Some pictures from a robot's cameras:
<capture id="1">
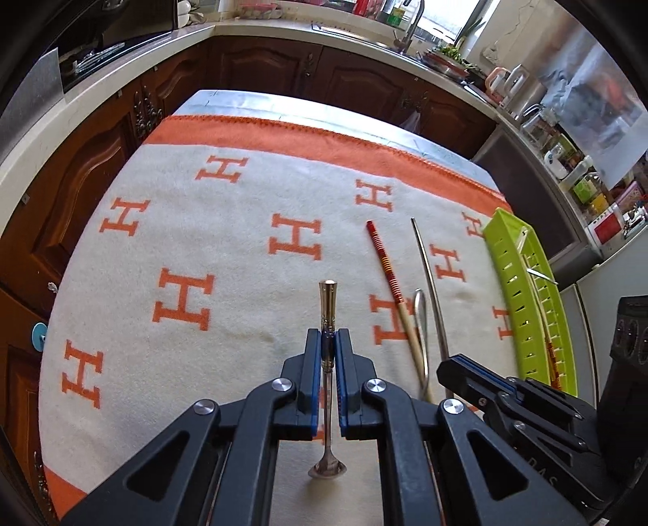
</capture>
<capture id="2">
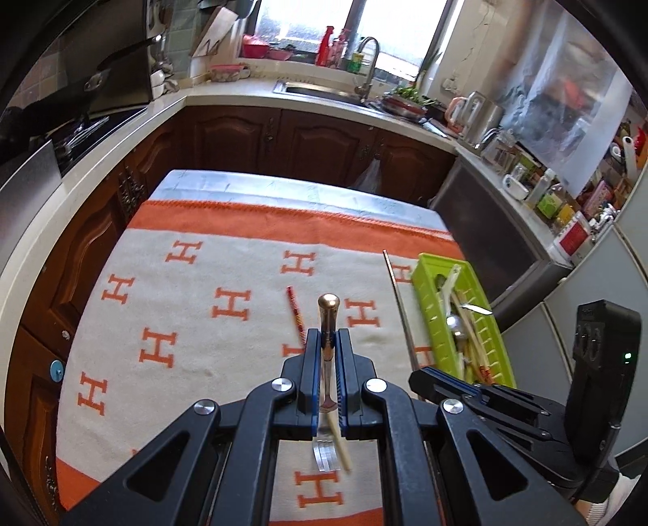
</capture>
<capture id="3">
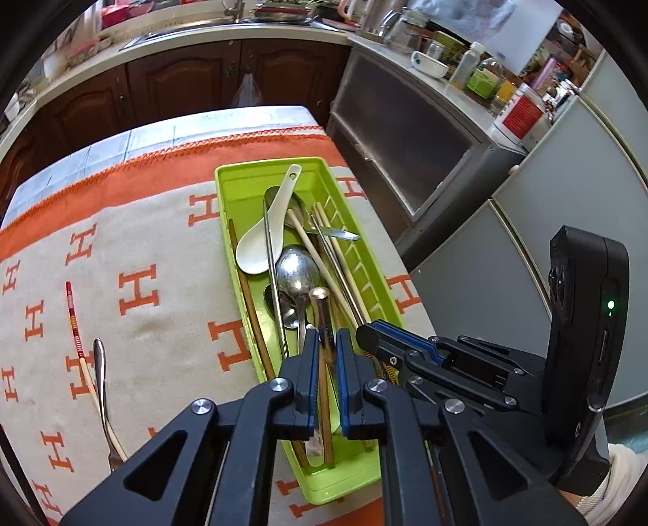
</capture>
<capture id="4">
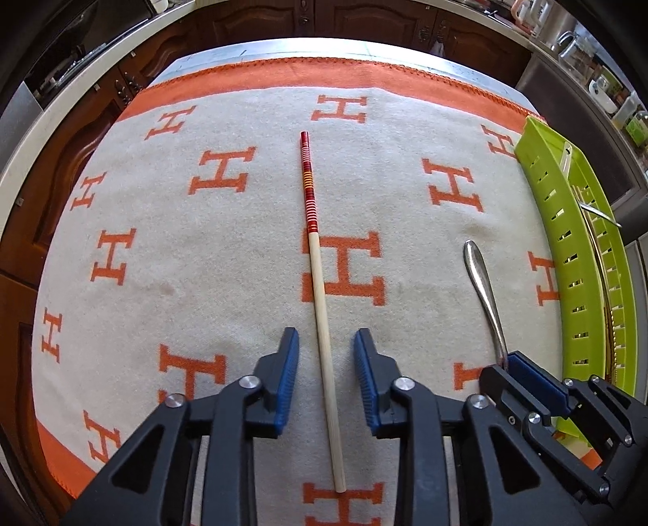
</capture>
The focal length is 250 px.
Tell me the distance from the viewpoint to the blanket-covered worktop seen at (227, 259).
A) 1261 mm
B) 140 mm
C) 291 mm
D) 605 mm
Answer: B
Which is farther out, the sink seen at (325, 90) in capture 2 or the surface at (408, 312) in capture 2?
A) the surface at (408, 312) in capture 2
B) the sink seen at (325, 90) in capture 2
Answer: B
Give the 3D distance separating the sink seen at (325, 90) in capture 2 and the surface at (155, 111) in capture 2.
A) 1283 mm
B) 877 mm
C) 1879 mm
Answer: B
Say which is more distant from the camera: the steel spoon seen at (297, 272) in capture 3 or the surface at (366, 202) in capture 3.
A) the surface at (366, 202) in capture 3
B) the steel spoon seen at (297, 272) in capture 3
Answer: A
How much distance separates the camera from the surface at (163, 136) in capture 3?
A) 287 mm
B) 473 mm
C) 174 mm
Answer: A
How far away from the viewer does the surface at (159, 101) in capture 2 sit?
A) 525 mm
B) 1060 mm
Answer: A
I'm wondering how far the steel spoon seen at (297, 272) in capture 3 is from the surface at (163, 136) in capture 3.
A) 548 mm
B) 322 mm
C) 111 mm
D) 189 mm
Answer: B
